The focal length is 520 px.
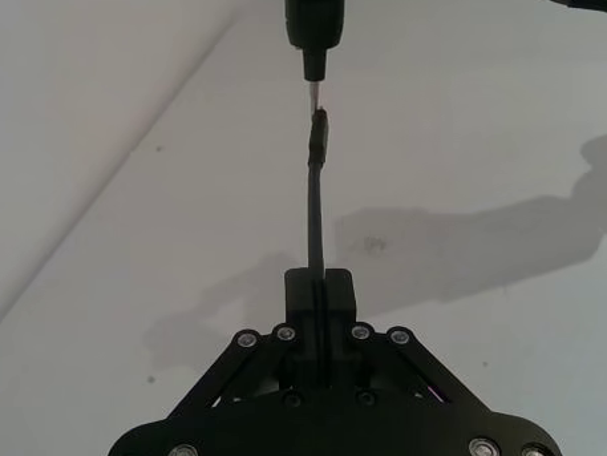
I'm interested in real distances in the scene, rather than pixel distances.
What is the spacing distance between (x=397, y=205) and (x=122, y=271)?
0.772 ft

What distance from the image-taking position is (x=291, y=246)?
0.407 metres

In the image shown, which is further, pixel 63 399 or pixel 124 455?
pixel 63 399

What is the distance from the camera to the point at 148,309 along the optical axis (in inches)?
15.84

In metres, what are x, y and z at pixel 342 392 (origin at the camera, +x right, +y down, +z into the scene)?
(0.009, 0.037, 0.118)

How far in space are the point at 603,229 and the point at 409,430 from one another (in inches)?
12.82

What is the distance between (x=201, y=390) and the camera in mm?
131

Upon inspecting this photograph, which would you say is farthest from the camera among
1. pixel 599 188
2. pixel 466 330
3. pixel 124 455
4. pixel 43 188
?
pixel 43 188

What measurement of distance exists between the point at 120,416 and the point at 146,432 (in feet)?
0.851

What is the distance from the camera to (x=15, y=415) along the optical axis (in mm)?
360

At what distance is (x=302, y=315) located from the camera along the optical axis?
0.154 m

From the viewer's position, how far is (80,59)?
0.516 metres

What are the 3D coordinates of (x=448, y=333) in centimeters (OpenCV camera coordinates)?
(8.9, 6.4, 32.2)

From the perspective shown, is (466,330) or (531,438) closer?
(531,438)

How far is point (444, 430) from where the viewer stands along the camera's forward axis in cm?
10.9

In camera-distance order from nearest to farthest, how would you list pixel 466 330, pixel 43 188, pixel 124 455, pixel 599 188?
pixel 124 455 < pixel 466 330 < pixel 599 188 < pixel 43 188

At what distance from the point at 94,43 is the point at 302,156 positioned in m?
0.250

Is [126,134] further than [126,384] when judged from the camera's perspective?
Yes

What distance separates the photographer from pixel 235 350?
0.470 ft

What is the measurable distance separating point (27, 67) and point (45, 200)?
0.123m

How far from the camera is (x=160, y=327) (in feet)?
1.267

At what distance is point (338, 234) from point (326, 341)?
255 millimetres

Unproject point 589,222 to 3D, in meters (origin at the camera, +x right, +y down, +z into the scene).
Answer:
(0.206, -0.004, 0.376)
